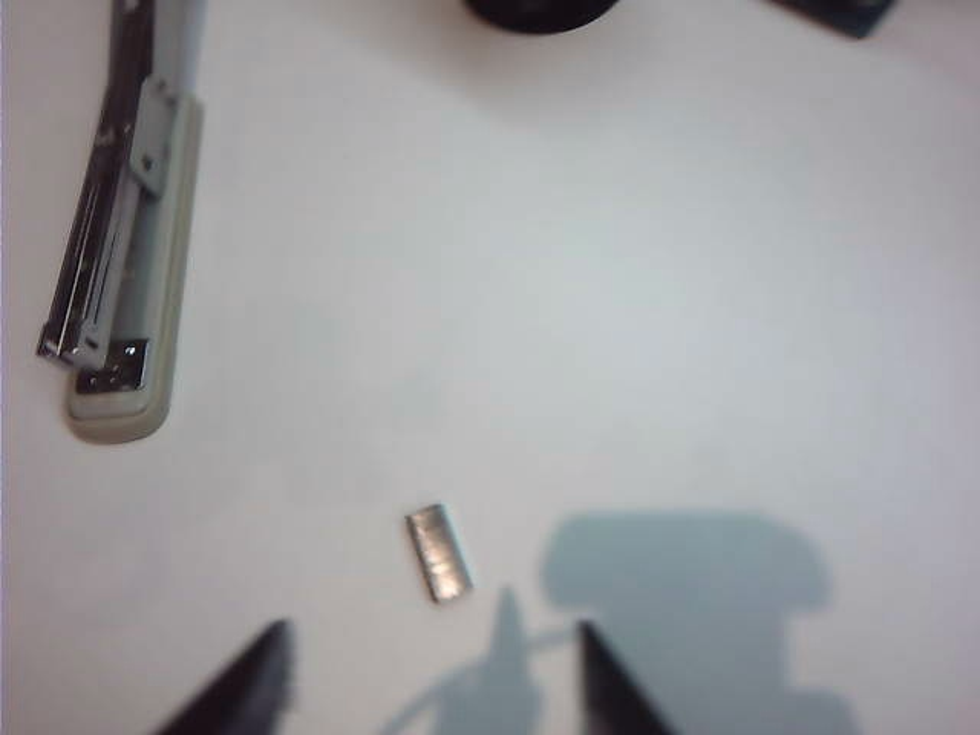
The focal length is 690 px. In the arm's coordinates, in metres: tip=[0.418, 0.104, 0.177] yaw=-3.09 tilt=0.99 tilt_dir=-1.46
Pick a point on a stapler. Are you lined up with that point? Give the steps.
Stapler: pixel (111, 328)
Going straight down, the gripper lands at: (511, 667)
Error right in the picture ≈ -0.148 m
Error up in the picture ≈ 0.111 m
Picture right, in the arm's axes = (cos(yaw), sin(yaw)) = (cos(-3.09), sin(-3.09)) = (-0.999, -0.052)
Picture up, in the arm's axes = (-sin(yaw), cos(yaw)) = (0.052, -0.999)
Move = error right · picture right + error up · picture up = -0.148 · (-0.999, -0.052) + 0.111 · (0.052, -0.999) = (0.154, -0.103) m
Target = tip + move = (0.418, 0.104) + (0.154, -0.103) = (0.572, 0.001) m
Length of the move = √(0.154² + (-0.103)²) = 0.185 m
Lined up (within 0.02 m)? 0.185 ≥ 0.02, so no
